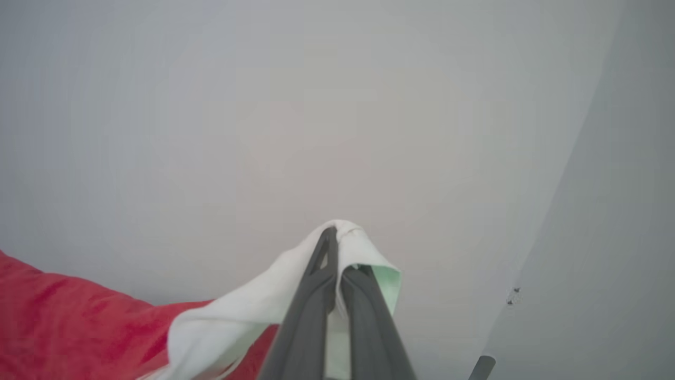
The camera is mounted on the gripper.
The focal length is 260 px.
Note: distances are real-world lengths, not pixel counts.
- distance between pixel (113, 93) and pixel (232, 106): 23 cm
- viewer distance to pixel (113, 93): 45 cm
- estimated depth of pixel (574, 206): 40 cm
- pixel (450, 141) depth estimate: 39 cm
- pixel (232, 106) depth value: 43 cm
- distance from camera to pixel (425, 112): 38 cm
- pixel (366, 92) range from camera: 38 cm
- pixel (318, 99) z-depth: 40 cm
